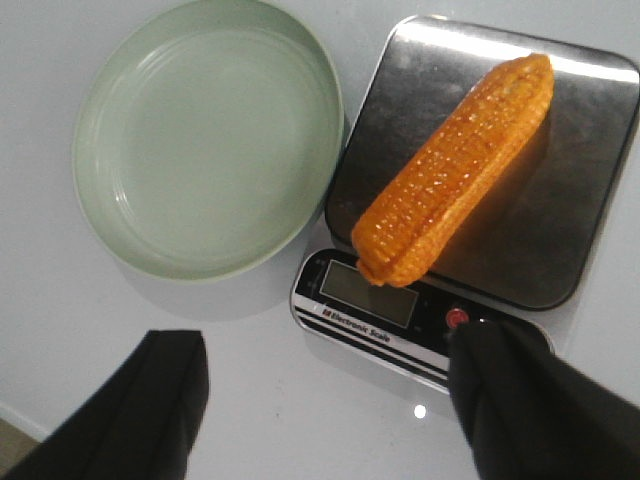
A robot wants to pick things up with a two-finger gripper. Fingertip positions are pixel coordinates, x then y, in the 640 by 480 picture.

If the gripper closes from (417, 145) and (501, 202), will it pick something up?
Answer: Yes

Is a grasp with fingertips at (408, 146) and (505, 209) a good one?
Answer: Yes

